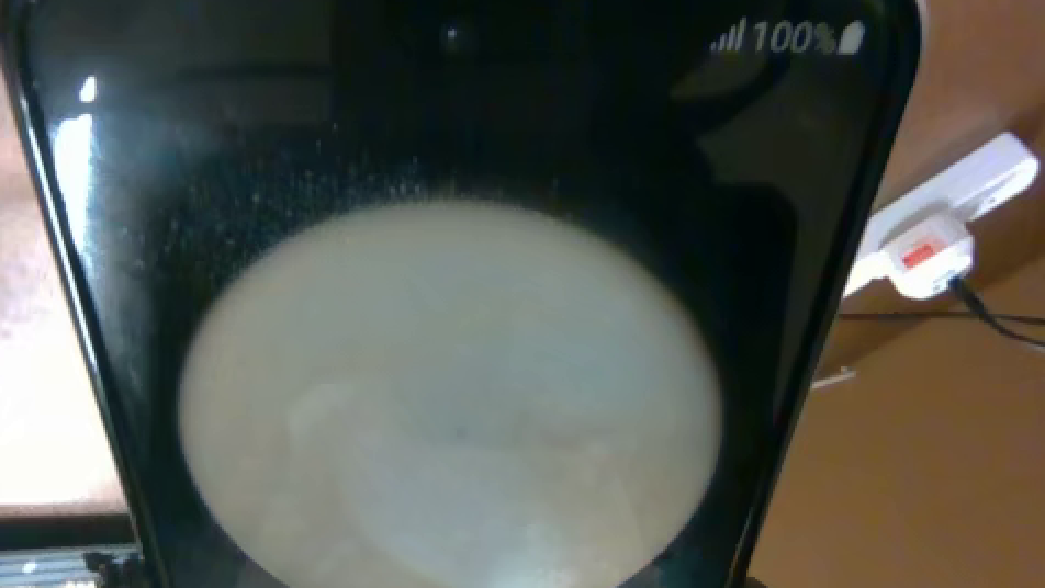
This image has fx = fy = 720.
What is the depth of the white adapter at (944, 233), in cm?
47.5
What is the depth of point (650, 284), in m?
0.065
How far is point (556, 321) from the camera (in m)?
0.067
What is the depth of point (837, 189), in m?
0.060
